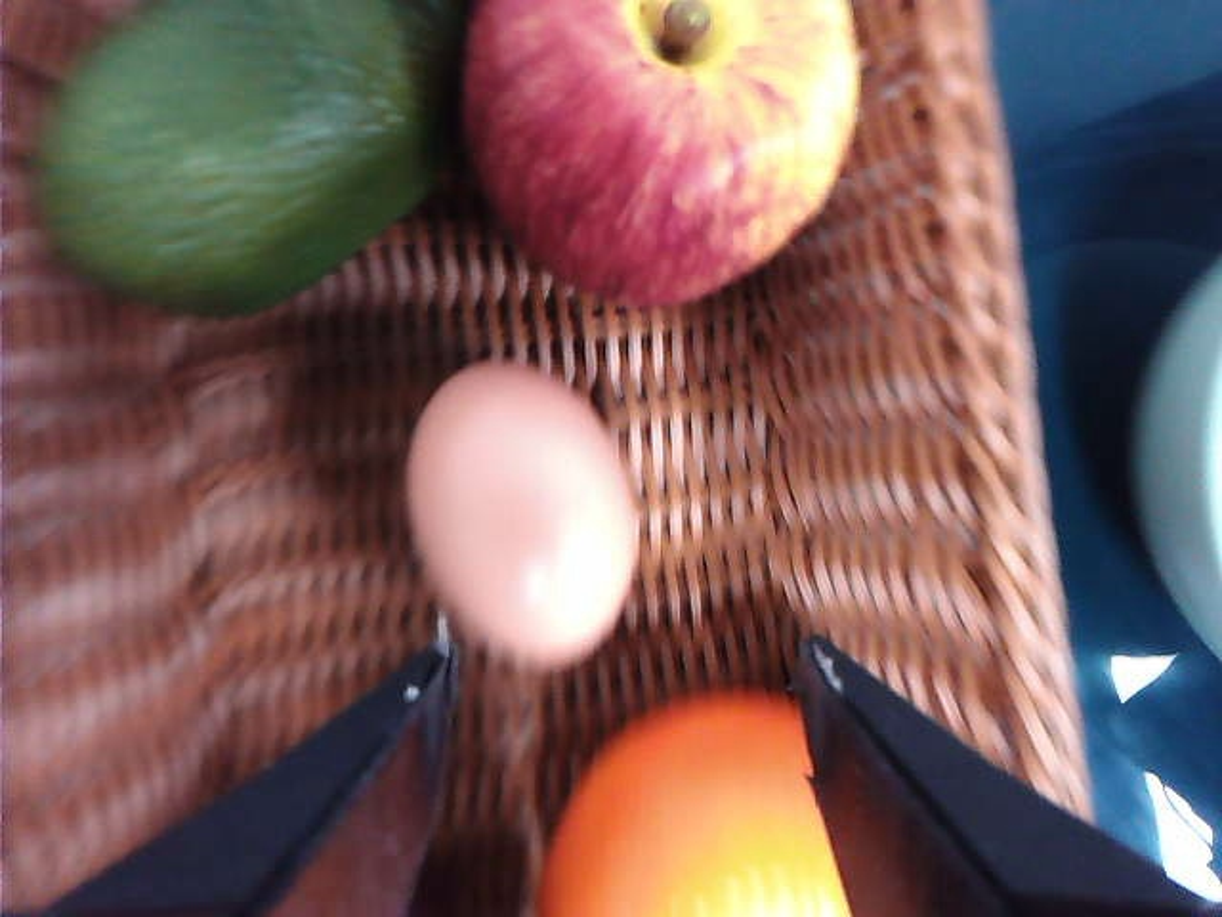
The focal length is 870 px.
| point-to-point distance the red-yellow apple at (x=659, y=134)–the green fruit at (x=239, y=144) | 6.7 cm |
| the orange at (x=697, y=812) / the egg at (x=520, y=509) distance | 6.1 cm |
| the egg at (x=520, y=509) breadth | 4.5 cm |
